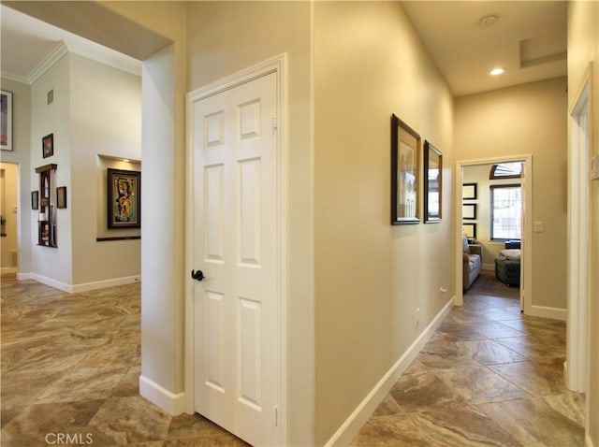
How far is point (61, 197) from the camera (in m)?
5.10
